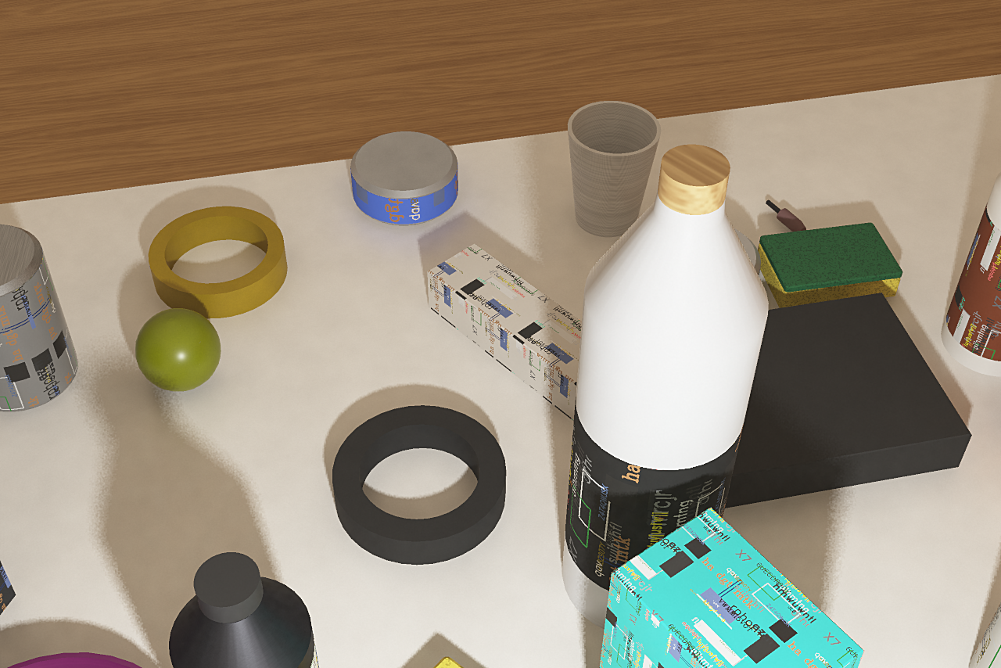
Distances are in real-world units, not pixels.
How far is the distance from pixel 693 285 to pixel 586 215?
1.394ft

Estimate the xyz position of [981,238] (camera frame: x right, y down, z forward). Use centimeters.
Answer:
(32.0, -6.3, 84.5)

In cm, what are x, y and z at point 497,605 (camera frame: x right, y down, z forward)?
(-0.2, 16.2, 75.5)

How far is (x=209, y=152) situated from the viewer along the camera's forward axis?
2.075 meters

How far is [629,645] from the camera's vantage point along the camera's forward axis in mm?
598

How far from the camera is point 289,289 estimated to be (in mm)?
948

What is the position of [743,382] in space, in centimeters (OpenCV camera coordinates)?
(11.6, 2.3, 60.7)

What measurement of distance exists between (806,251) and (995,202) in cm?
15.7

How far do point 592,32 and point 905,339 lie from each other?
5.192ft

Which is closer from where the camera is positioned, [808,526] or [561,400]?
[808,526]

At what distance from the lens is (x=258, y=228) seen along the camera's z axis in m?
0.964

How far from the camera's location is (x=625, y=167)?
3.069 feet

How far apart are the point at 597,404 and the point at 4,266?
40.8 centimetres

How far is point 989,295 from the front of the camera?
0.852m

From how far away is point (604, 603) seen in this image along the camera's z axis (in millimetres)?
727

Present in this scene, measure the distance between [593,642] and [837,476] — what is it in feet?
0.648

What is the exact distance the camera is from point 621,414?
2.014ft

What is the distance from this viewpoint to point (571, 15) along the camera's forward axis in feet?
7.831

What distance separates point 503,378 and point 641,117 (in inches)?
9.37

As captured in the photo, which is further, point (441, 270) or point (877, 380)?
point (441, 270)
